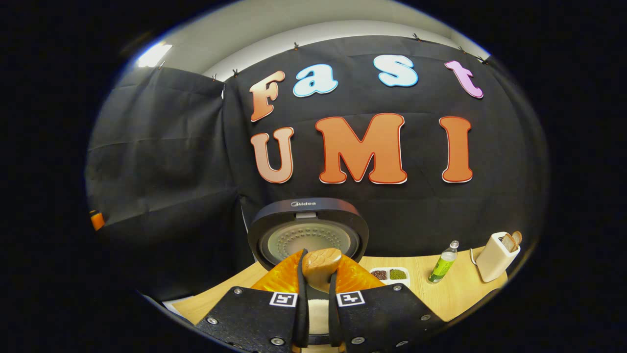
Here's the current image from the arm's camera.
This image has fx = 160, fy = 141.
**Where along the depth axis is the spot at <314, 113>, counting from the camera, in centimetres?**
Around 66.5 cm.

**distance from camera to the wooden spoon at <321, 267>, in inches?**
It's about 3.9 in away.

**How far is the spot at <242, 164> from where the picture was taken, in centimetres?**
Looks like 96.8 cm.

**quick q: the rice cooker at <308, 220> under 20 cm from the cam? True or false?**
false

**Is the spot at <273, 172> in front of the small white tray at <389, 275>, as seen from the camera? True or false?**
false

